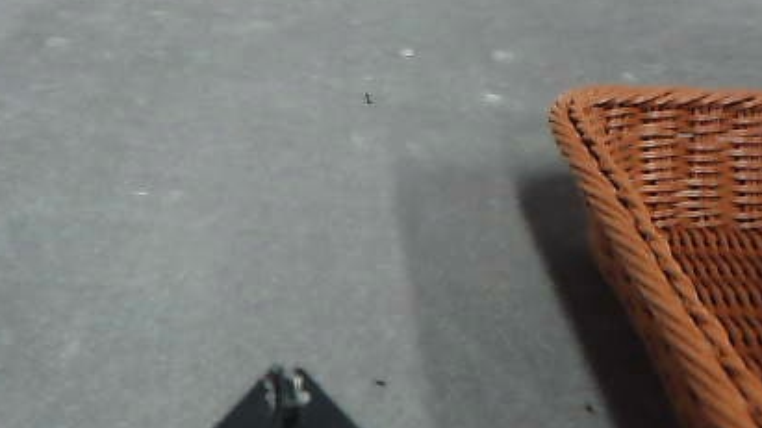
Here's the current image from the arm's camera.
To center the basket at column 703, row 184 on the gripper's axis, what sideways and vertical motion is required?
Right 7.4 in / down 1.7 in
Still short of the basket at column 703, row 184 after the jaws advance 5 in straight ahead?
Yes
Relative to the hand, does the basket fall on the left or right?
right
